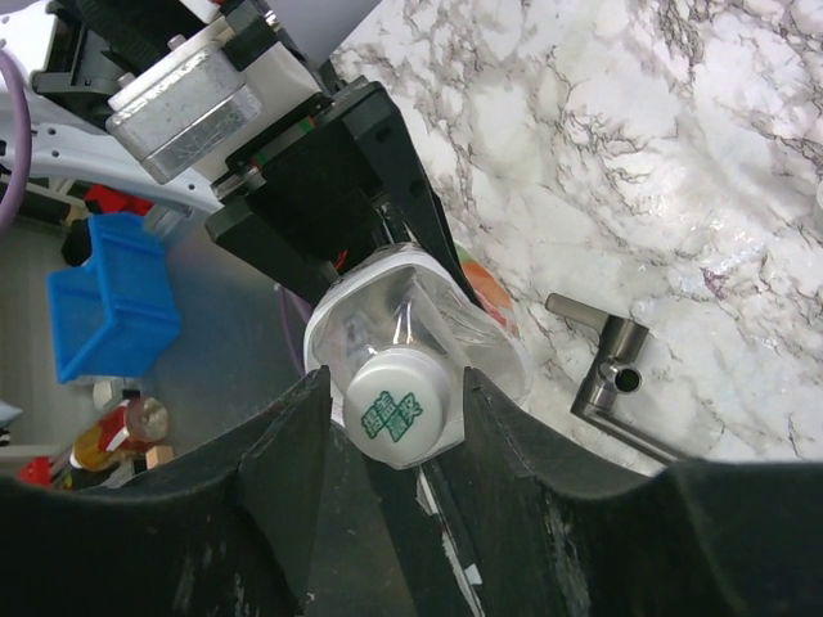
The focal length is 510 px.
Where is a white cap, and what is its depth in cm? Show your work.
Pixel: (399, 397)
Edges: (371, 457), (424, 352)
Size in the image = sqrt((424 - 371)**2 + (457 - 352)**2) = 118 px
Real size ~ 3.2 cm
Distance = focal length * real size / size in the image = 510 * 3.2 / 118 = 13.8 cm
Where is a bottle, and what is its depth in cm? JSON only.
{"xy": [395, 328], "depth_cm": 17.6}
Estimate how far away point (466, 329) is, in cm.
18.7
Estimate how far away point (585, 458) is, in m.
0.080
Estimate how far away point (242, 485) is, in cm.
7.2
